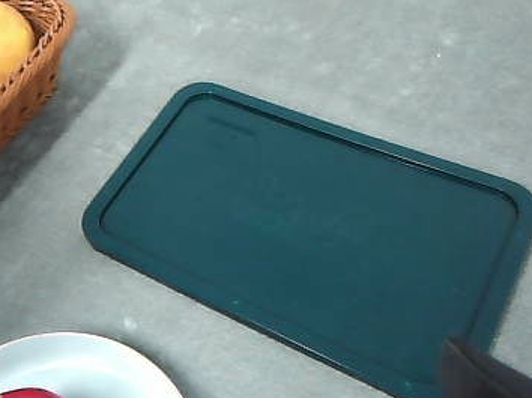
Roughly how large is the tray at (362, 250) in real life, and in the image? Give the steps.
Real span: about 26.8 cm
Edges: (141, 138), (501, 312)
Span in the image = sqrt((501 - 141)^2 + (312 - 138)^2) = 400 px
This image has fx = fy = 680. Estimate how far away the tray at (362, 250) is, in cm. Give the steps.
Distance from the camera = focal length * real span / span in the image = 680 * 26.8 / 400 = 45.6 cm
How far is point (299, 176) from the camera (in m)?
0.47
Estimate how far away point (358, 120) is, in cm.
49.6
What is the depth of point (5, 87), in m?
0.48
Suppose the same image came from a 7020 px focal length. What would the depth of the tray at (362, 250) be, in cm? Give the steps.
Distance from the camera = focal length * real span / span in the image = 7020 * 26.8 / 400 = 470.3 cm
